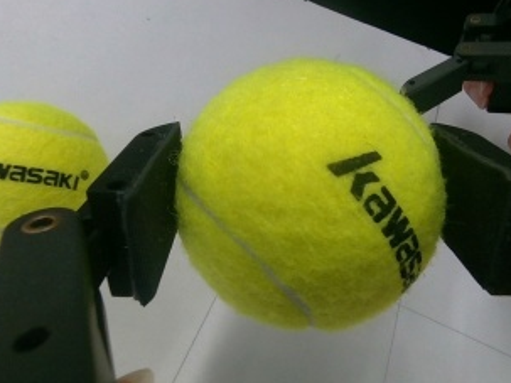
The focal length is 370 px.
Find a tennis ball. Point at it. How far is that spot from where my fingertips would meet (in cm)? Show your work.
Where the fingertips would meet: at (295, 164), depth ≈ 10.8 cm
Tennis ball: at (311, 194), depth ≈ 5.9 cm
Ahead = object depth - fingertip depth = 5.9 - 10.8 = -4.9 cm
Right of the fingertips ≈ 0.0 cm
Down from the fingertips ≈ 0.7 cm
Total distance = √(ahead² + right² + down²) = √((-4.9)² + 0.0² + 0.7²) = 4.9 cm
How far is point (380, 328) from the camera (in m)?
0.192
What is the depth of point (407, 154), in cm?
6.4
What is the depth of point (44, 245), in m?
0.066
